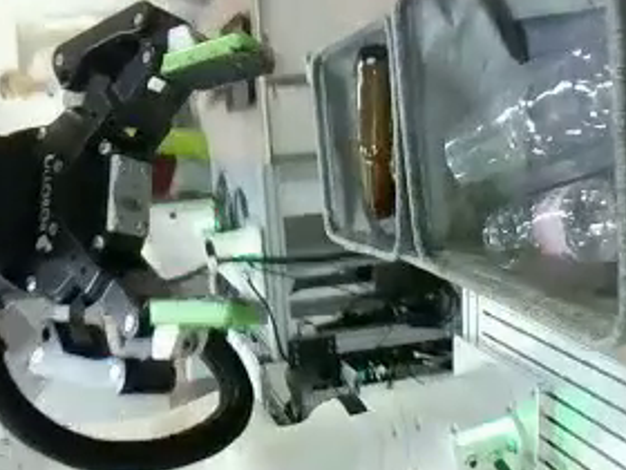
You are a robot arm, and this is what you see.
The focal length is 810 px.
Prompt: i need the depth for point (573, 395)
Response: Roughly 0.850m.

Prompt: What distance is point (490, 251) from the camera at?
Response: Roughly 0.633m.

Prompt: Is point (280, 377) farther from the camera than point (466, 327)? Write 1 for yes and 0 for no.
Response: 1

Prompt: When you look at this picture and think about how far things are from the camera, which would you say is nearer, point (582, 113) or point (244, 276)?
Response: Point (582, 113).

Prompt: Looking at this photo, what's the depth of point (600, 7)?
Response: Roughly 0.501m.

